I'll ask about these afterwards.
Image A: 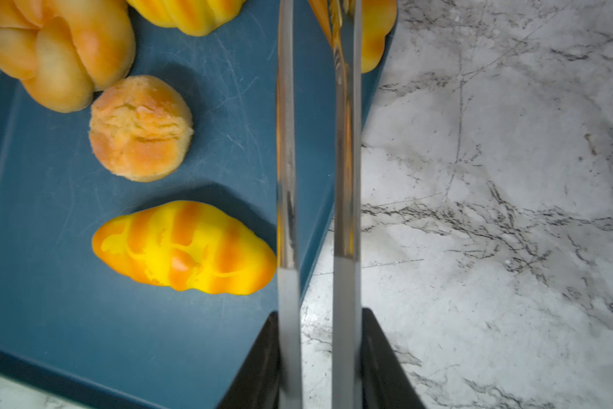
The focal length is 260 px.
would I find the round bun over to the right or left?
Left.
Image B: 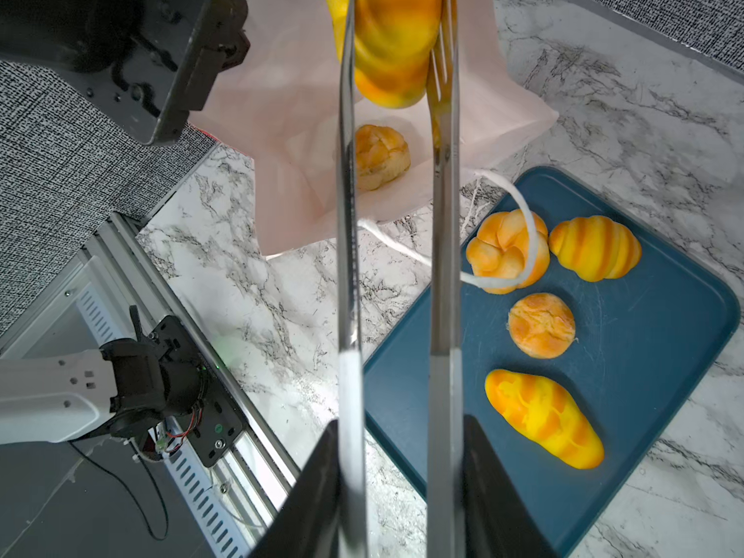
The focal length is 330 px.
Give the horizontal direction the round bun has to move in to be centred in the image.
Left.
